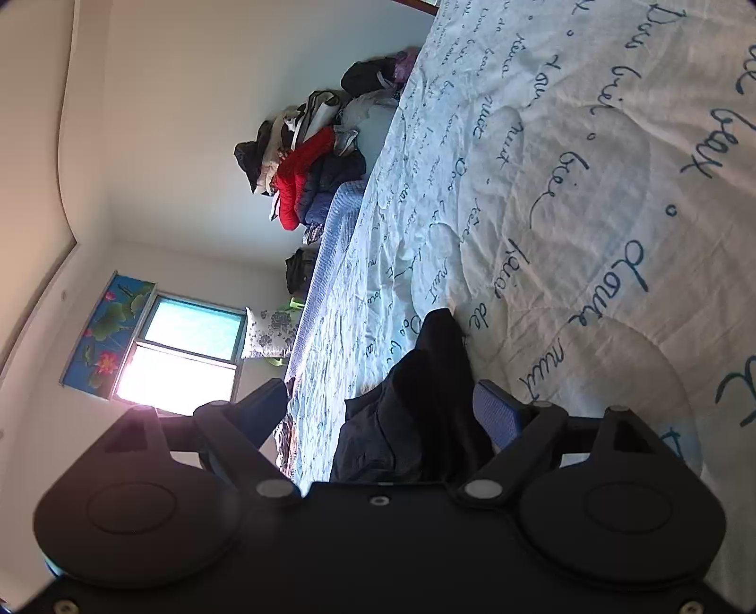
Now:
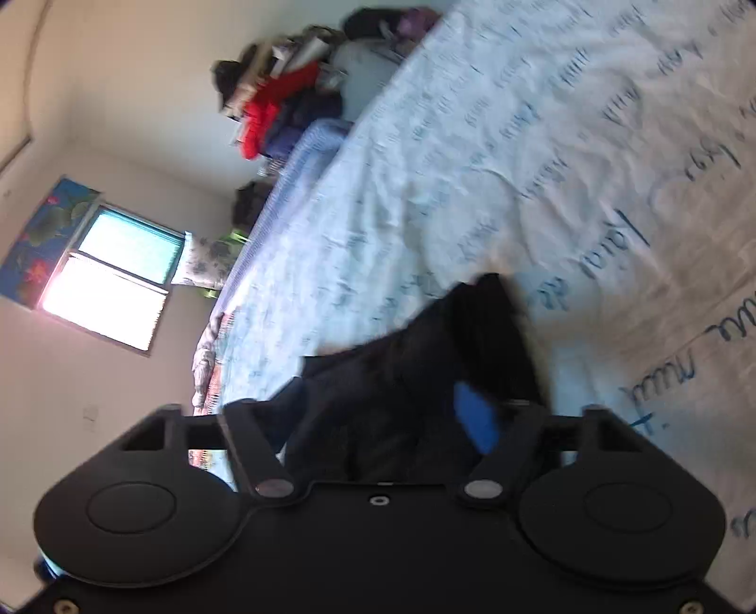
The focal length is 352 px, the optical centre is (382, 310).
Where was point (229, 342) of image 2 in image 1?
[300, 402]
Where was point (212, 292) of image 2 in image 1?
[282, 360]
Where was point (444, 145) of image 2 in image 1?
[418, 205]
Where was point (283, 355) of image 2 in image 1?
[338, 403]
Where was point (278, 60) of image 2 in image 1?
[292, 132]
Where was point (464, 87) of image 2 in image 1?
[424, 148]
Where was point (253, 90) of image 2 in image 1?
[277, 165]
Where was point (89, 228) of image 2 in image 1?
[151, 318]
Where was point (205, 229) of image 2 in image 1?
[264, 302]
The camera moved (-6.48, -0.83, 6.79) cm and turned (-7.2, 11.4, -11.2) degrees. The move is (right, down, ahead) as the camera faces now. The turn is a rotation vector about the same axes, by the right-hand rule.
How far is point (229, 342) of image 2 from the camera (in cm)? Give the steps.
Same point in image 1: (300, 402)
Lens distortion: too large to triangulate
Estimated depth ≈ 97.2 cm
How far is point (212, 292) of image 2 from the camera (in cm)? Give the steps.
Same point in image 1: (282, 360)
Lens distortion: too large to triangulate
Estimated depth ≈ 258.4 cm
